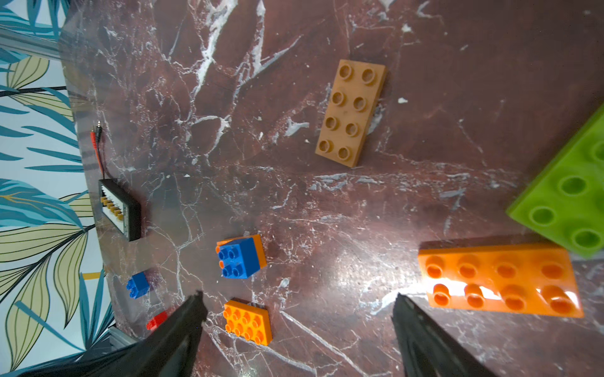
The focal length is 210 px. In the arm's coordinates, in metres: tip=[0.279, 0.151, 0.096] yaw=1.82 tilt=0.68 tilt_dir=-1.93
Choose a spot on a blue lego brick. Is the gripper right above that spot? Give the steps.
Blue lego brick: pixel (237, 255)
Spot straight below the gripper: (358, 245)
Gap right in the image ≈ -0.106 m
Gap up in the image ≈ -0.024 m
Image right, in the arm's axes = (cos(yaw), sin(yaw)) = (cos(1.82), sin(1.82)) = (-0.247, 0.969)
Image up, in the arm's axes = (-sin(yaw), cos(yaw)) = (-0.969, -0.247)
Move = gap right × image right + gap up × image up = -0.106 × (-0.247, 0.969) + (-0.024) × (-0.969, -0.247) = (0.049, -0.097) m
New position = tip + move = (0.279, 0.151) + (0.049, -0.097) = (0.328, 0.054) m
Distance to move = √(0.049² + (-0.097)²) = 0.109 m
Lined up (within 0.02 m)? 0.109 ≥ 0.02, so no
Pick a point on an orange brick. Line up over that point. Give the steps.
Orange brick: pixel (510, 278)
Spot straight below the gripper: (358, 245)
Gap right in the image ≈ 0.083 m
Gap up in the image ≈ 0.004 m
Image right, in the arm's axes = (cos(yaw), sin(yaw)) = (cos(1.82), sin(1.82)) = (-0.247, 0.969)
Image up, in the arm's axes = (-sin(yaw), cos(yaw)) = (-0.969, -0.247)
Move = gap right × image right + gap up × image up = 0.083 × (-0.247, 0.969) + 0.004 × (-0.969, -0.247) = (-0.024, 0.079) m
New position = tip + move = (0.279, 0.151) + (-0.024, 0.079) = (0.255, 0.230) m
Distance to move = √((-0.024)² + 0.079²) = 0.083 m
Lined up already (within 0.02 m)? 0.083 ≥ 0.02, so no
